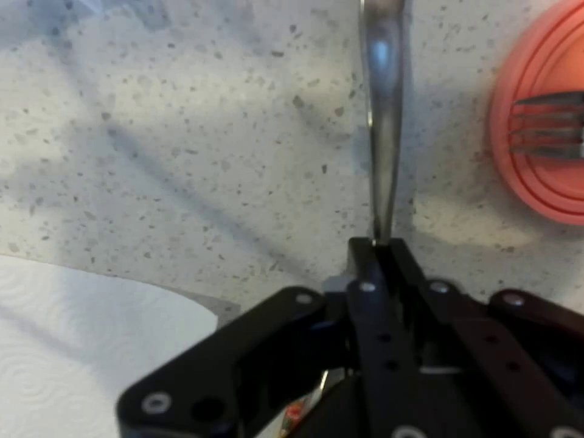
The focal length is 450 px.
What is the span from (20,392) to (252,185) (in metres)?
0.143

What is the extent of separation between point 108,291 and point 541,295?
19.4cm

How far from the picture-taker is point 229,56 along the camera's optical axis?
15.6 centimetres

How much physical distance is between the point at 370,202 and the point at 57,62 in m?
0.120

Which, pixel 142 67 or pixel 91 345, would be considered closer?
pixel 142 67

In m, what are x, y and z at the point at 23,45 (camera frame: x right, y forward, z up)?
(-0.090, 0.150, 0.058)

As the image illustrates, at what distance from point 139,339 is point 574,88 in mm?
203

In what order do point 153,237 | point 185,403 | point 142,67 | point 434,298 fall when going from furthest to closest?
point 153,237 → point 142,67 → point 434,298 → point 185,403

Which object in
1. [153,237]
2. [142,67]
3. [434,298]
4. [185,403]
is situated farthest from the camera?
[153,237]

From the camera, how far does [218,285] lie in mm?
191

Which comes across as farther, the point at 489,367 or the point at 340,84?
the point at 340,84

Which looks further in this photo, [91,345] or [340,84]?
[91,345]

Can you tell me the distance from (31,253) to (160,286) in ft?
0.169

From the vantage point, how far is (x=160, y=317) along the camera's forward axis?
7.58 inches

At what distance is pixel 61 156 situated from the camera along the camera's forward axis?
0.540ft

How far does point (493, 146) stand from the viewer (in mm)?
171

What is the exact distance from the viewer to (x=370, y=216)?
0.184m

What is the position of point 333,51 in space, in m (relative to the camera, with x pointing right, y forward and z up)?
(0.015, 0.159, 0.060)

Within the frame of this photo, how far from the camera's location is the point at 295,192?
178mm

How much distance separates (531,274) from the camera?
20.3 centimetres

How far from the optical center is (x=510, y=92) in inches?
6.29

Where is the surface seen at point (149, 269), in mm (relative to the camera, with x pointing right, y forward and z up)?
(-59, 185, -21)

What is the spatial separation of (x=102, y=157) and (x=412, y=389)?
13.7 cm
